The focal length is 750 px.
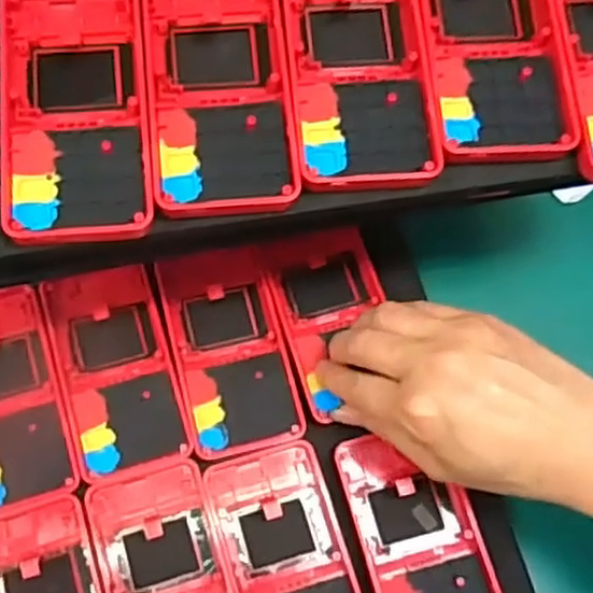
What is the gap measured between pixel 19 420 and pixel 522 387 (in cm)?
25.9

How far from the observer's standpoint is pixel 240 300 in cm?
44.5

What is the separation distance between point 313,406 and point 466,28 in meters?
0.21

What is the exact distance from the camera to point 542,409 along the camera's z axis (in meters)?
0.35

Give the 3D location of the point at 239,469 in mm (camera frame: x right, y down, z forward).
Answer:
(-32, 94, 406)

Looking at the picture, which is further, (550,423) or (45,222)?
(550,423)

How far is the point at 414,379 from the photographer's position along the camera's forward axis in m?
0.35

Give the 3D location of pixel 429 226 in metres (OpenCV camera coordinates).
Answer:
(0.085, -0.045, 0.499)

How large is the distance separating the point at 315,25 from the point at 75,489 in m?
0.26

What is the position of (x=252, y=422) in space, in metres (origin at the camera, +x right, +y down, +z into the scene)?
(-0.026, 0.070, 0.415)

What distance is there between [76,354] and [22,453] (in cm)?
6.3

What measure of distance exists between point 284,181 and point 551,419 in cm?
16.1

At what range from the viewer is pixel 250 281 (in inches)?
17.60

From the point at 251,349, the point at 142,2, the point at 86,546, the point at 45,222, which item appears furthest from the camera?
the point at 251,349

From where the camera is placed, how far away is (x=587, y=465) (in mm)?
345

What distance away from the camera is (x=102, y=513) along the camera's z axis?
0.39 metres

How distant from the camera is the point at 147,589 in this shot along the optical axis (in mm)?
385

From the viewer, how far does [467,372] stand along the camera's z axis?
348 mm

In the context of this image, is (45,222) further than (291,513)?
No

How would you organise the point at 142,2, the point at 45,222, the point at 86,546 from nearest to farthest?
the point at 45,222
the point at 142,2
the point at 86,546

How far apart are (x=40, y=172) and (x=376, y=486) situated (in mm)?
240

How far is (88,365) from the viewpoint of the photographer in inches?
16.58

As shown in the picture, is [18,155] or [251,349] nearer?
[18,155]
